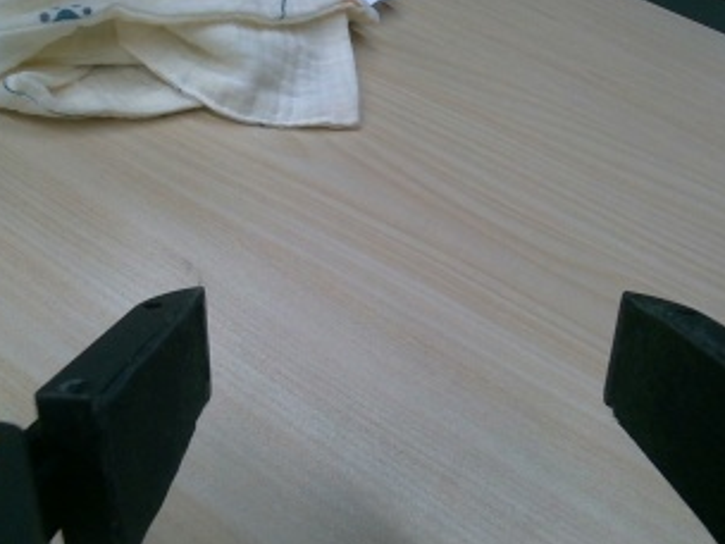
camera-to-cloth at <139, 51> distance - 8.9 inches
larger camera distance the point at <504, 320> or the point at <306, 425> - the point at <504, 320>
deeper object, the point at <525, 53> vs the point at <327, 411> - the point at <525, 53>
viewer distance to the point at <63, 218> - 7.0 inches
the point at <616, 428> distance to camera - 6.7 inches
